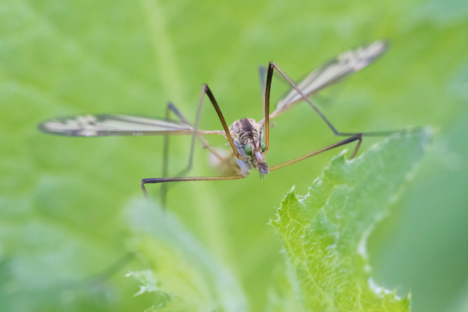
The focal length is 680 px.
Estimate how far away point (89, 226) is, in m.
0.084
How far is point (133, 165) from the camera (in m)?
0.086
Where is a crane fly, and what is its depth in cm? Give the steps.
Position in the image: (235, 133)
Edge pixels: (44, 131), (386, 46)
Apparent span = sqrt((386 - 44)^2 + (131 - 46)^2) = 352 px
True span ≈ 3.8 cm
Distance from the camera = focal length * true span / apparent span = 680 * 3.8 / 352 = 7.3 cm
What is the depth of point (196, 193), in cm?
8.8
